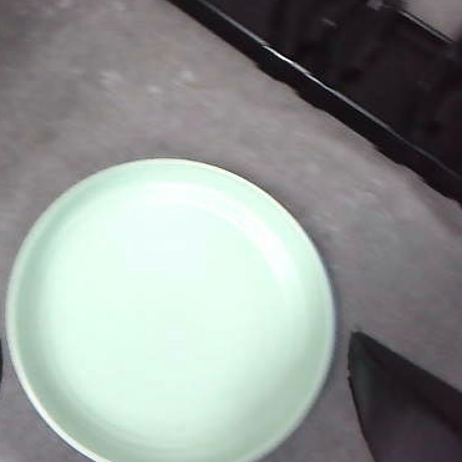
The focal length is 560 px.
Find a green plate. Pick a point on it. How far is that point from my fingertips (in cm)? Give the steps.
Where the fingertips would meet: pixel (180, 353), depth ≈ 12.3 cm
Green plate: pixel (171, 314), depth ≈ 37.6 cm
Forward = object depth - fingertip depth = 37.6 - 12.3 = 25.3 cm
Right of the fingertips ≈ -0.4 cm
Down from the fingertips ≈ 3.5 cm
Distance = √(forward² + right² + down²) = √(25.3² + (-0.4)² + 3.5²) = 25.5 cm
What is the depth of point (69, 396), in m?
0.35
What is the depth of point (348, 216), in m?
0.42
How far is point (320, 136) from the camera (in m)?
0.44
